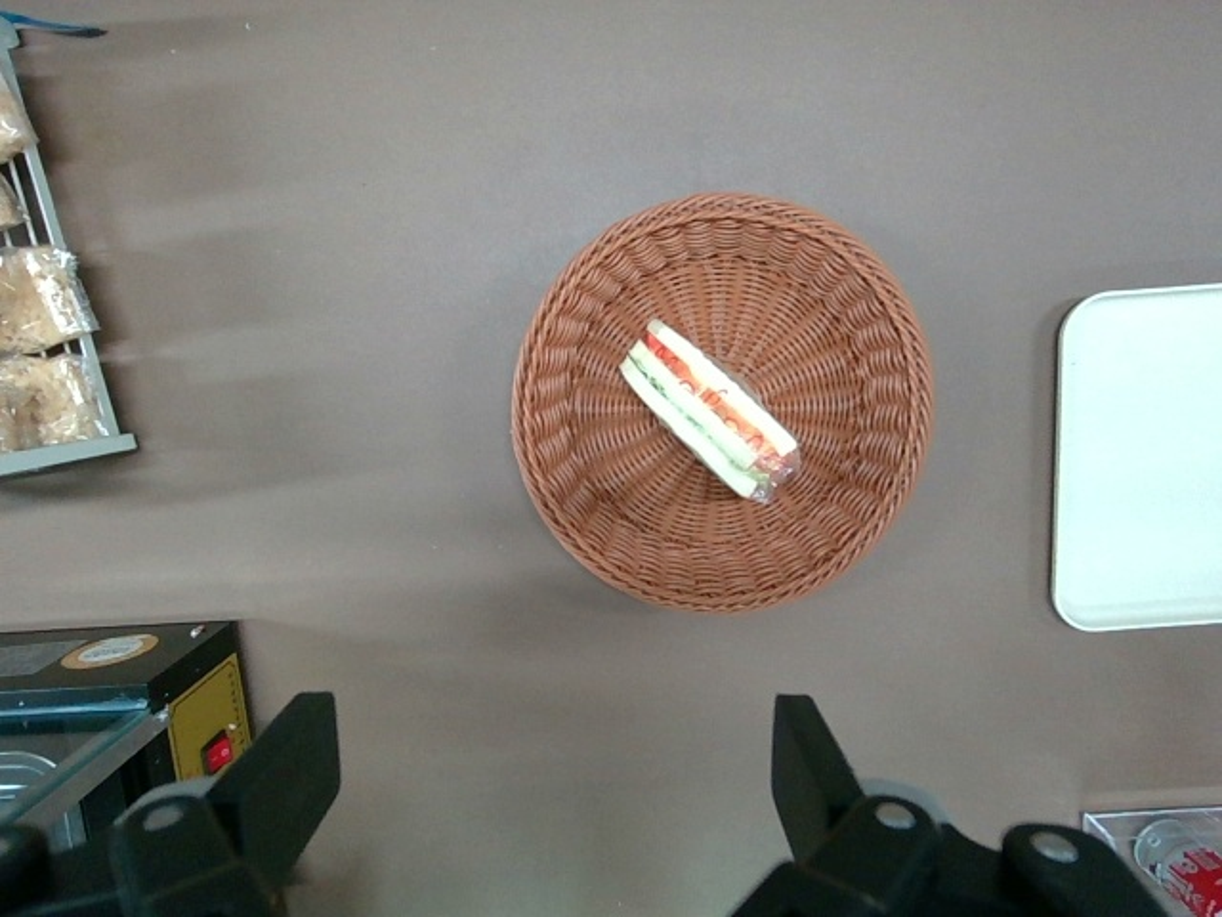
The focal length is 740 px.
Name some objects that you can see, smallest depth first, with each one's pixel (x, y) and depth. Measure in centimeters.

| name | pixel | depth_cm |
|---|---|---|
| plastic bread package | [713, 413] | 47.3 |
| black and yellow machine | [92, 721] | 50.5 |
| plastic bread package | [42, 298] | 52.8 |
| gray wire rack | [27, 172] | 53.5 |
| plastic bread package | [18, 432] | 54.0 |
| brown wicker basket | [789, 300] | 54.2 |
| plastic bread package | [62, 405] | 54.5 |
| white tray | [1138, 512] | 57.8 |

